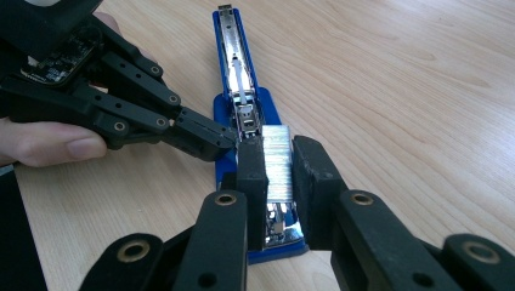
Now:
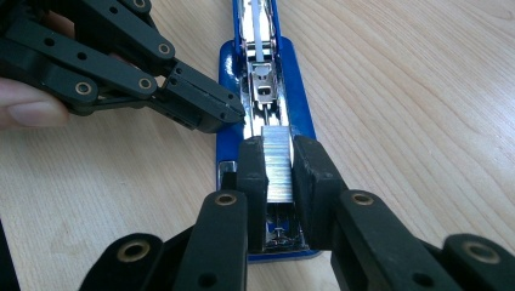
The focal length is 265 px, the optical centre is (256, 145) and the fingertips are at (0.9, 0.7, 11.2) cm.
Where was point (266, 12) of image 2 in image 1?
[246, 70]
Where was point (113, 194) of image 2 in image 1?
[132, 220]
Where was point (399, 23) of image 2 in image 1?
[350, 69]
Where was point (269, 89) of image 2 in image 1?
[252, 122]
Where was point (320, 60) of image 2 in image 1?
[292, 101]
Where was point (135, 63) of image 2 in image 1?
[152, 110]
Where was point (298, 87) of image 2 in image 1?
[276, 122]
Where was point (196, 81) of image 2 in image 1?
[197, 119]
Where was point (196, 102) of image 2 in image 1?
[197, 133]
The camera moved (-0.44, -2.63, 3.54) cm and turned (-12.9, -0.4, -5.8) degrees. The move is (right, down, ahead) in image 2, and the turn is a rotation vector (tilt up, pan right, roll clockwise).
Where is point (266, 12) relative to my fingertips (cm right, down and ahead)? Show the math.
Match in image 1: (246, 70)
Lens distortion: small, but the parallax is too slight for a reliable depth
Estimated depth ≈ 15.3 cm
Right of the camera = (x - centre x) × depth / focal length = (266 - 256) × 15.3 / 265 = 0.6 cm
Down from the camera = (y - centre y) × depth / focal length = (12 - 145) × 15.3 / 265 = -7.7 cm
Offset = (right, down, depth) - fingertips = (0.6, -7.7, 15.3) - (0.9, 0.7, 11.2) = (-0.3, -8.4, 4.1) cm
If I closed now, would that point be between the fingertips? no
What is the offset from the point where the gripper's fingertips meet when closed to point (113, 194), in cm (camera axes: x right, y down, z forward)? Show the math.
Match in image 1: (132, 220)
Lens distortion: small
Without the rotation = (132, 220) rotated by (12.9, 0.4, 5.8) degrees = (134, 146)
Parallax in y = 146 - 194 = -48 px
Pixels from centre = 146 - 145 = 1 px
Depth = (focal length × move down - pixels from centre × move ahead) / parallax = (265 × (-2.63) - 1 × 3.54) / (-48) = (-696.95 - 3.54) / (-48) = -700.49 / (-48) = 14.6 cm
Right of the camera = (x - centre x) × depth / focal length = (113 - 256) × 14.6 / 265 = -7.9 cm
Down from the camera = (y - centre y) × depth / focal length = (194 - 145) × 14.6 / 265 = 2.7 cm
Offset = (right, down, depth) - fingertips = (-7.9, 2.7, 14.6) - (0.9, 0.7, 11.2) = (-8.8, 2.0, 3.4) cm
If I closed now, would that point be between the fingertips? no
